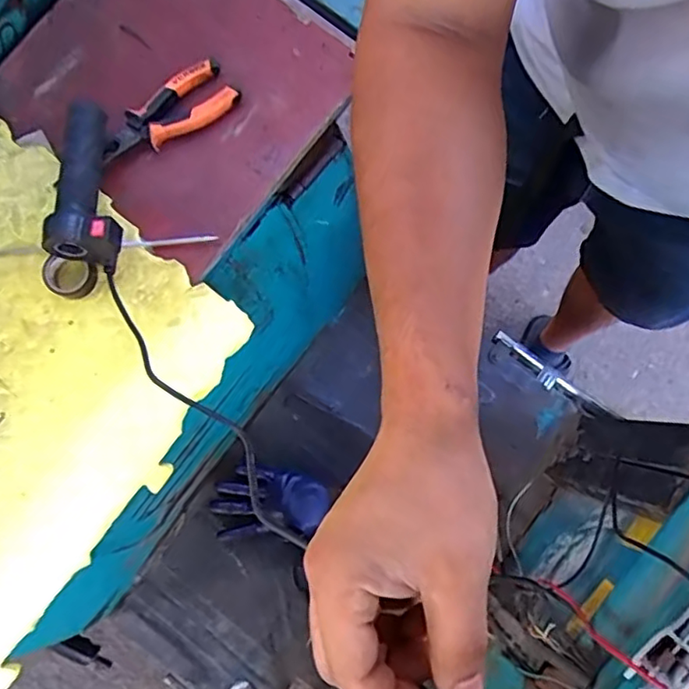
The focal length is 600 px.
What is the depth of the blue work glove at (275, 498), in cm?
93.5
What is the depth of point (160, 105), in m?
0.580
